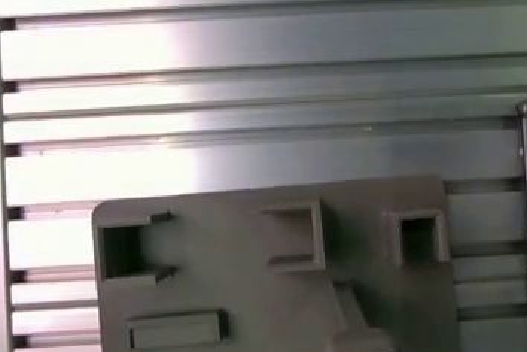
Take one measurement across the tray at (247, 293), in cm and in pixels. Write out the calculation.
Actual span ≈ 21.8 cm
Edges: (102, 341), (457, 311)
Span in pixels = sqrt((457 - 102)^2 + (341 - 311)^2) = 356 px
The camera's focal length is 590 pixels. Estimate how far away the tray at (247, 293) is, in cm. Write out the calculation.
Depth = focal length * actual span / span in pixels = 590 * 21.8 / 356 = 36.1 cm
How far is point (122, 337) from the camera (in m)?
0.358
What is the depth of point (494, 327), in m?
0.371
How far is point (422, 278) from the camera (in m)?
0.364
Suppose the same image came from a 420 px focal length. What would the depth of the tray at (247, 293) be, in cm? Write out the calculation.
Depth = focal length * actual span / span in pixels = 420 * 21.8 / 356 = 25.7 cm
